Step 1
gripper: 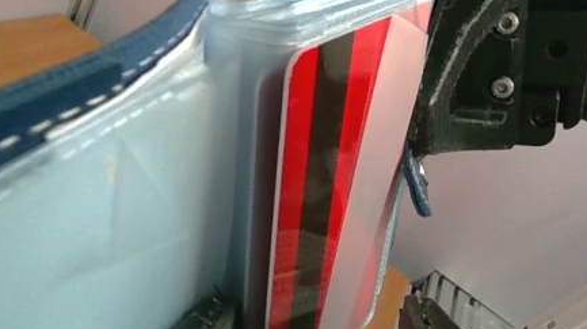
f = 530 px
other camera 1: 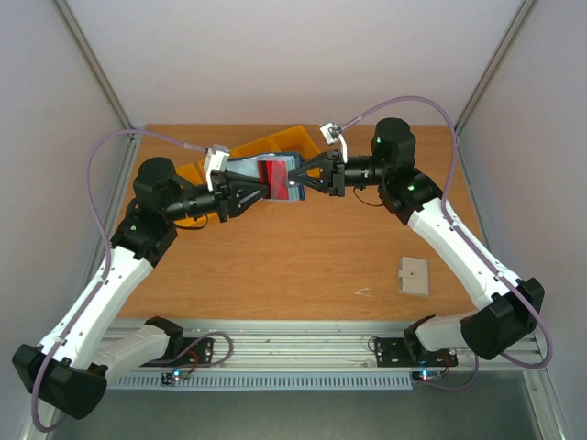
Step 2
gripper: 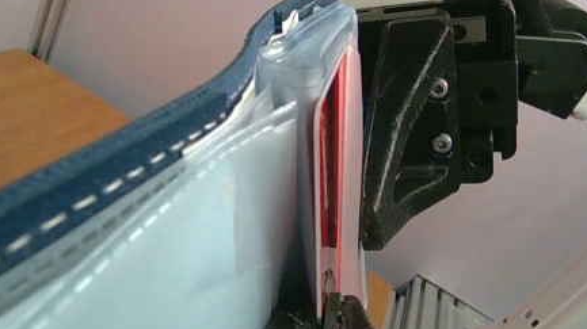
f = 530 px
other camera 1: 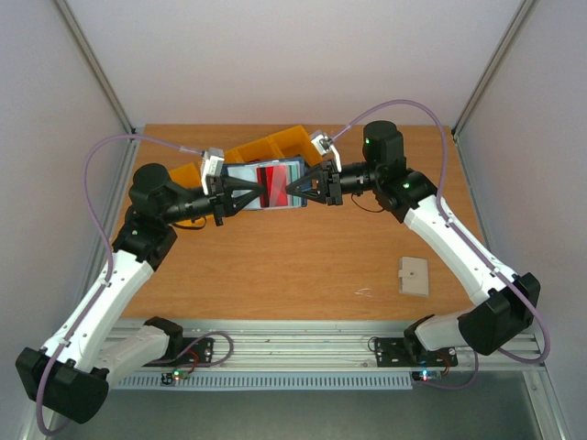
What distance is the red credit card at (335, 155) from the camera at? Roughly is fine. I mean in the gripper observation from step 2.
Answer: 11 cm.
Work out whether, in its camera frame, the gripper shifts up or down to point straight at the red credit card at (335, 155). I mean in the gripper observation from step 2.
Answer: Up.
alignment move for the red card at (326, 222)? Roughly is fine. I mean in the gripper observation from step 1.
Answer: Right 0 cm / up 2 cm.
